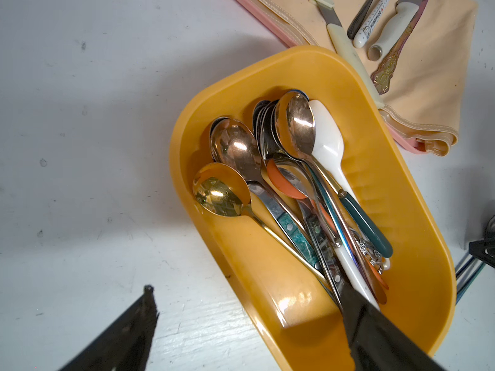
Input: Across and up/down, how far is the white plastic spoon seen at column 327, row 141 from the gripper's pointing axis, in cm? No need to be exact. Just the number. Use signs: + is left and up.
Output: -8, 3
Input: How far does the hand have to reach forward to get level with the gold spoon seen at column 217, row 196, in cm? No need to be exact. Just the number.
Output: 7
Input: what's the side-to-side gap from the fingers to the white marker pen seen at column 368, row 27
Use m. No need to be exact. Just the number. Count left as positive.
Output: -0.14
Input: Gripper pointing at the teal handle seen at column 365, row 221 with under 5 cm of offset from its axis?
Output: No
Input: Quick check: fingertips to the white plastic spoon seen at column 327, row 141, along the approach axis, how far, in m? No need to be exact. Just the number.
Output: 0.13
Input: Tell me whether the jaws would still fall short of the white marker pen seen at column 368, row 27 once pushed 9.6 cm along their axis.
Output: Yes
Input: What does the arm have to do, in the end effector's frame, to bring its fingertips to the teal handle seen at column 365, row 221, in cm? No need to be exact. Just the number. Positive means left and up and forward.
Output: -12, -4, 10
